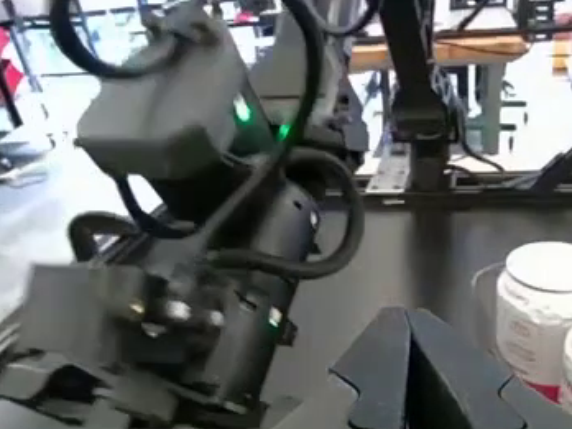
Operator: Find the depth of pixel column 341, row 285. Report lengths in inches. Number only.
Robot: 22
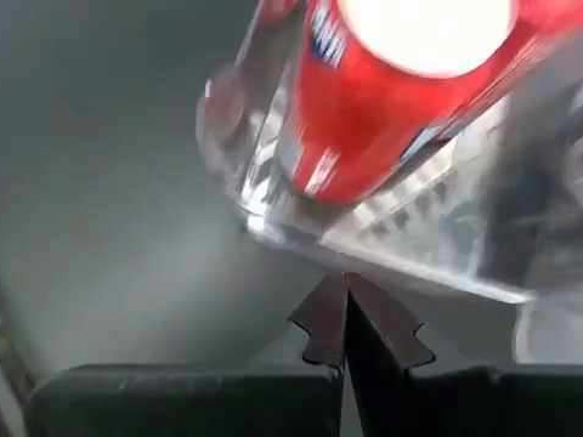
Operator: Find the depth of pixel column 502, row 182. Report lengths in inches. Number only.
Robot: 10
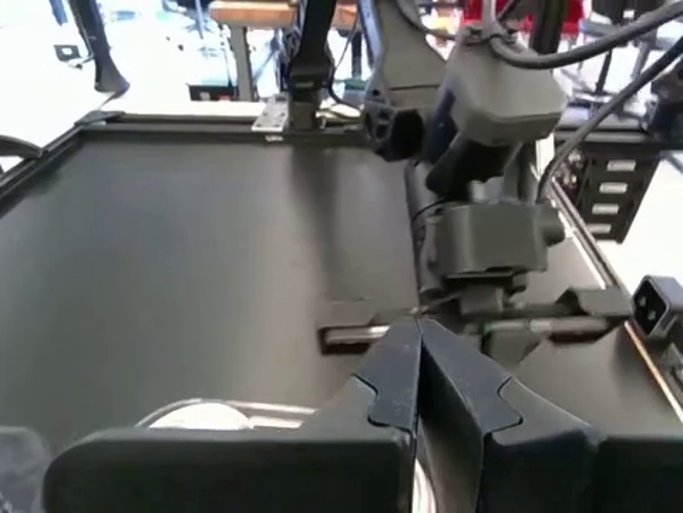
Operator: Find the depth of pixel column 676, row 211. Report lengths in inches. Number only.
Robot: 88
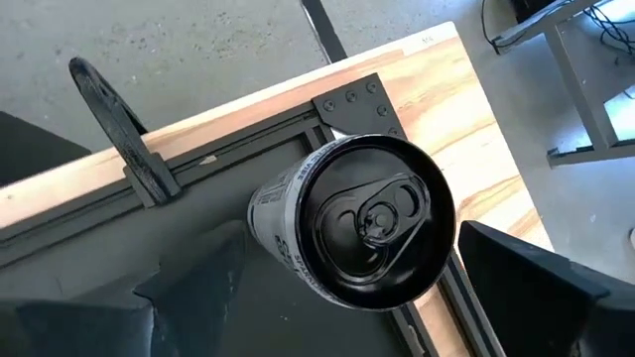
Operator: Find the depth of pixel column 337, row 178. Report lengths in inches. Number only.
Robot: 4
